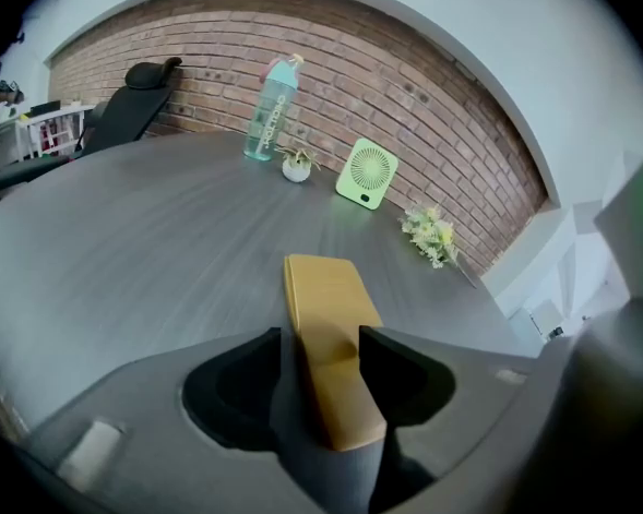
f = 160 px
- what is distance of the calculator at pixel x=325, y=330 to the camera
- Measured from the camera, the calculator at pixel x=325, y=330 is 119 millimetres away.
- Could you work out the distance between pixel x=355, y=323 and the calculator at pixel x=325, y=330?
- A string stretched from pixel x=355, y=323 to the calculator at pixel x=325, y=330 would measure 23 millimetres.
- Compute the depth of pixel x=213, y=130 in camera coordinates.
- The depth of pixel x=213, y=130 is 530 millimetres.
- Say the depth of pixel x=355, y=323.
- Pixel x=355, y=323 appears at a camera distance of 121 millimetres.
- Tell me if pixel x=217, y=226 is farther away than pixel x=384, y=158. Return a boolean.
- false
- Please estimate how far pixel x=217, y=226 lies from pixel x=384, y=158.
- A straight line from pixel x=217, y=226 to pixel x=384, y=158 would be 430 millimetres long.
